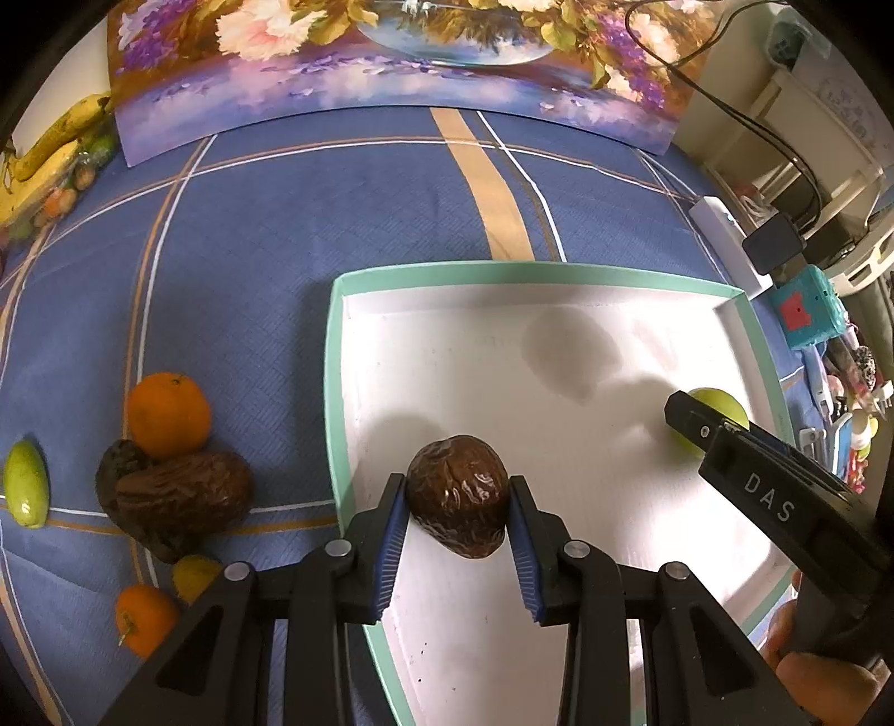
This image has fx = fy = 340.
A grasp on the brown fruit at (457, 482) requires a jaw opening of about 0.032 meters.
